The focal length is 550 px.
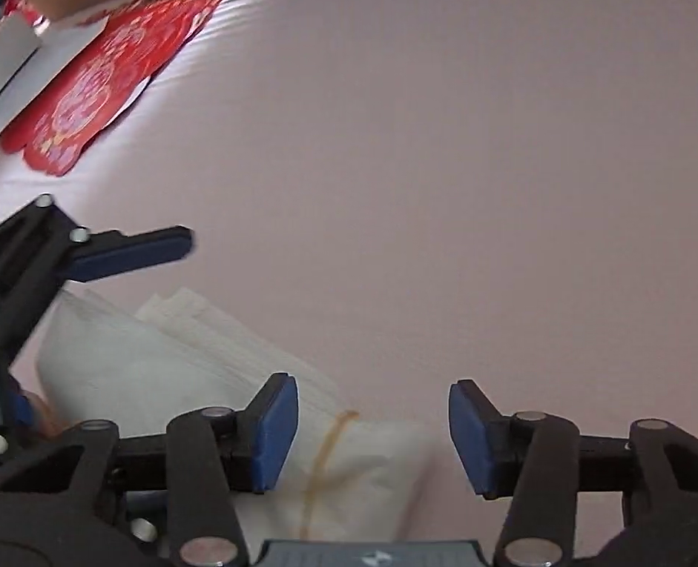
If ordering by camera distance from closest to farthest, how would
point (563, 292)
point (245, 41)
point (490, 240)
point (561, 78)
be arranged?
point (563, 292) < point (490, 240) < point (561, 78) < point (245, 41)

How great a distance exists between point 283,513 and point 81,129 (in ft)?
1.350

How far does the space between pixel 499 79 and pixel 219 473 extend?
0.842 feet

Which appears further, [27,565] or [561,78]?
[561,78]

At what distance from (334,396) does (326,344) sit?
0.026 metres

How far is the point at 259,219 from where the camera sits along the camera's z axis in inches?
11.37

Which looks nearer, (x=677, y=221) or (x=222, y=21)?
(x=677, y=221)

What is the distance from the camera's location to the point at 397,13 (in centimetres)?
34.3

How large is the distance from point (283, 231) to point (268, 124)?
0.092 meters

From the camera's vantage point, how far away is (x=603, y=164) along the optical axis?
219 millimetres

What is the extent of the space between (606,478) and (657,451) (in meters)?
0.014

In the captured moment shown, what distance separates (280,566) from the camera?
0.181 feet

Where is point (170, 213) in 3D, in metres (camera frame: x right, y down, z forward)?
(-0.109, -0.042, 0.325)

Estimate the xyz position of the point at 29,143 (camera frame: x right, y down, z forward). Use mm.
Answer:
(-341, -144, 505)

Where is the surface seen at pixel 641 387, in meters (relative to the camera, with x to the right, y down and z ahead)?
(0.099, 0.037, 0.168)

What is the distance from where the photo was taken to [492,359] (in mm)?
198

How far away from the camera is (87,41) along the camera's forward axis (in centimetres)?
58.8

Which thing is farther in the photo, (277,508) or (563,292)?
(563,292)

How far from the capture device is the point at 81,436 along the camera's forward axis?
0.274 feet

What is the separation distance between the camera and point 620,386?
172mm

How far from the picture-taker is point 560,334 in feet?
0.628

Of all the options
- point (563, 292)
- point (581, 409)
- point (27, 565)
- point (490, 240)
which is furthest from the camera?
point (490, 240)

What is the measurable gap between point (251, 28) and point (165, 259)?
0.914 ft
